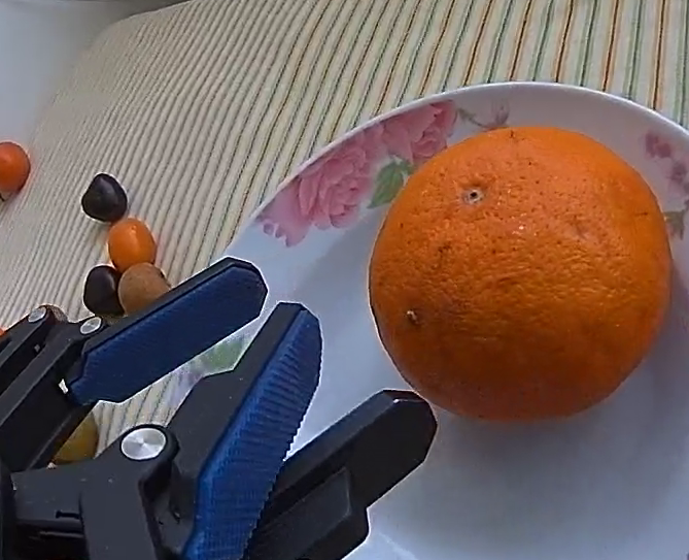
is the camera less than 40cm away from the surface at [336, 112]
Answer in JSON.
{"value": true}
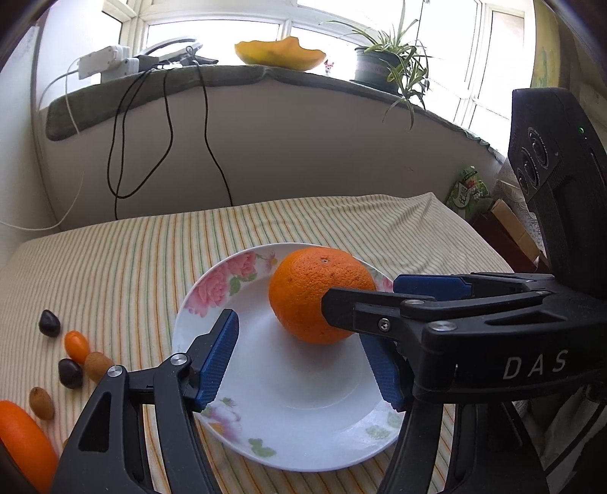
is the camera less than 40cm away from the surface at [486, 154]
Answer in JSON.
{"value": false}
